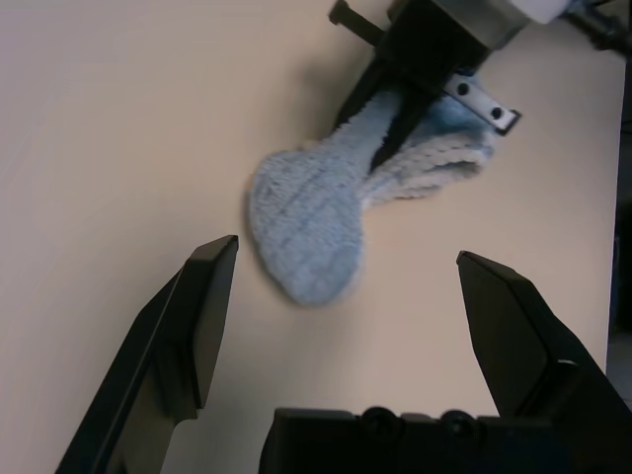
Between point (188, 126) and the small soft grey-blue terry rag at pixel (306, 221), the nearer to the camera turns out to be the small soft grey-blue terry rag at pixel (306, 221).
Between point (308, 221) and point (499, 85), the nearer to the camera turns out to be point (308, 221).
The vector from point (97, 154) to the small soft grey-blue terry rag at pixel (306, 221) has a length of 154 millimeters.
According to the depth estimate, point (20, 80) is 273 millimeters from the camera.
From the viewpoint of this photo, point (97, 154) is 262 millimeters away.
